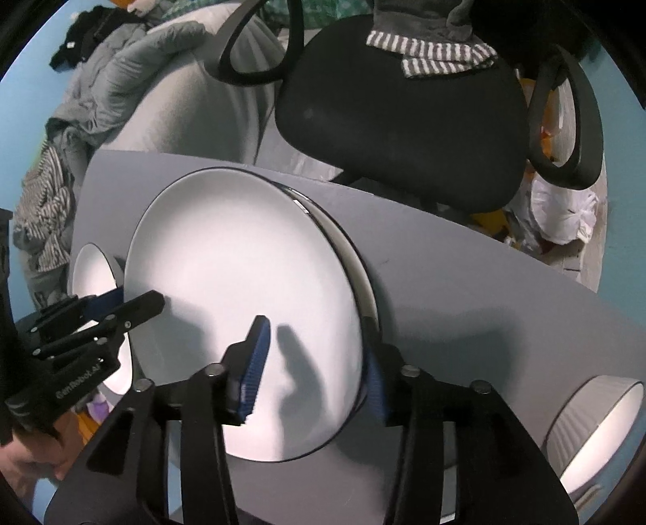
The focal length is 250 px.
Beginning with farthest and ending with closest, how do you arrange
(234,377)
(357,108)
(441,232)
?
(357,108)
(441,232)
(234,377)

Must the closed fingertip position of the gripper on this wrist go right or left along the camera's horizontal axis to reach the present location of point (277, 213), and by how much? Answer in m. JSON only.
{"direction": "left", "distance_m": 0.020}

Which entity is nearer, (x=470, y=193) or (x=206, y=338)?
(x=206, y=338)

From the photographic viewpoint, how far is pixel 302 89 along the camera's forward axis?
37.6 centimetres

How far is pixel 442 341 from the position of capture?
0.130 metres

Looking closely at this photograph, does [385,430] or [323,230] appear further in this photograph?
[385,430]

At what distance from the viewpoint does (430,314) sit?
0.433 feet

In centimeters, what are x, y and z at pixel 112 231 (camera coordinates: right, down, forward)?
(-23.8, -3.6, 22.0)

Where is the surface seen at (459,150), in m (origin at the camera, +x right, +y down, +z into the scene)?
(0.227, -0.175, 0.314)

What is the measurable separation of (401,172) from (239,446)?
1.286ft

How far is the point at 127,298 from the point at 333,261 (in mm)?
154

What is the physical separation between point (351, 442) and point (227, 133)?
0.917m

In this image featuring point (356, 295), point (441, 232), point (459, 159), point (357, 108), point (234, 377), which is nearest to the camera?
point (234, 377)

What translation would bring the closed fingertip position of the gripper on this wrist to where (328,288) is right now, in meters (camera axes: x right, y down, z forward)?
(0.006, -0.023, -0.008)

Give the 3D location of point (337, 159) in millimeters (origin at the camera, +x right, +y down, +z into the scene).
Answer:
(38, -171, 392)

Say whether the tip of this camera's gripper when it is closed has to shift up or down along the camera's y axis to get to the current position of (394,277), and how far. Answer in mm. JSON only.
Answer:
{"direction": "up", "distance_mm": 27}

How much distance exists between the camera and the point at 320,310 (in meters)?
0.127

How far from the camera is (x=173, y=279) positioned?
157mm

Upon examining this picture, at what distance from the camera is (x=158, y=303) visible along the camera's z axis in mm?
150

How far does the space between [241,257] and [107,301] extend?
4.56 inches

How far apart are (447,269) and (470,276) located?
0.016 metres

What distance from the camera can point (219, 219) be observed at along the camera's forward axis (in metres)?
0.141

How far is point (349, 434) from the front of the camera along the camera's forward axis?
5.85 inches

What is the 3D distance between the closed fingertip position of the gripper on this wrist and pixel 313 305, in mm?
13

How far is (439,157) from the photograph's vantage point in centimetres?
32.6

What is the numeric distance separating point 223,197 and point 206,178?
0.59 inches

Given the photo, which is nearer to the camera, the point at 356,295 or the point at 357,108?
the point at 356,295
